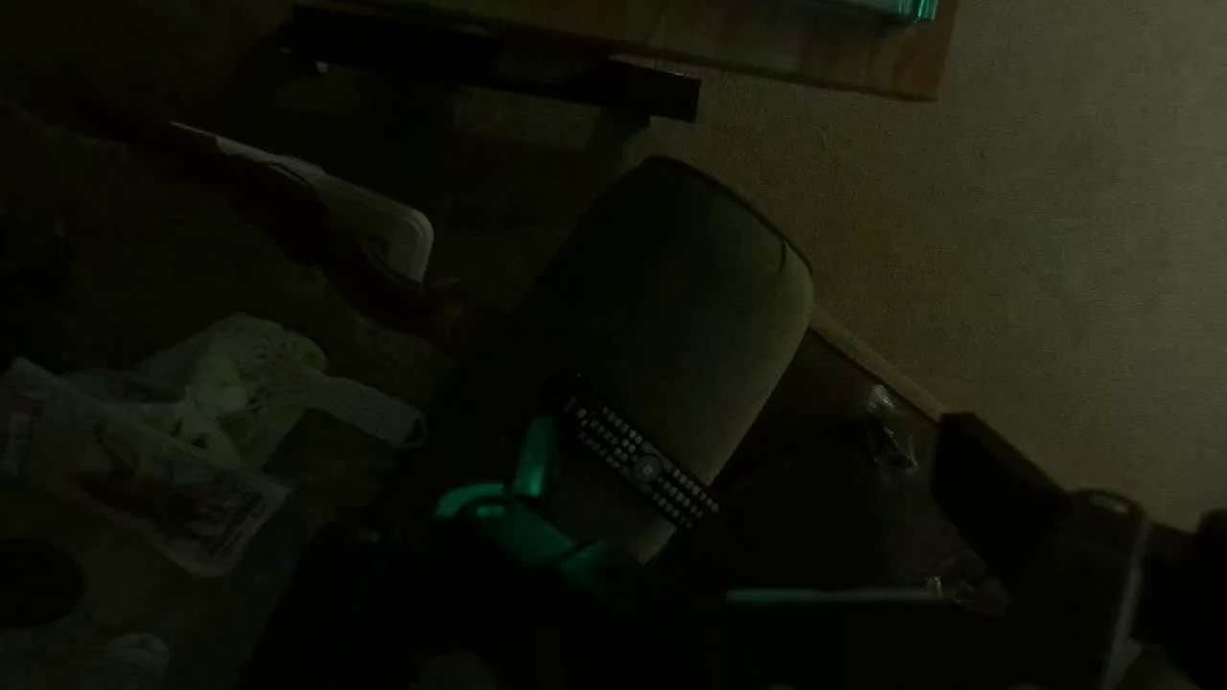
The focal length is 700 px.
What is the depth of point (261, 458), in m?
0.686
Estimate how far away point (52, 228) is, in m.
0.607
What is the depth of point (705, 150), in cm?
109.0
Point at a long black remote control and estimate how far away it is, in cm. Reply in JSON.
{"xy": [671, 487], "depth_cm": 61.0}
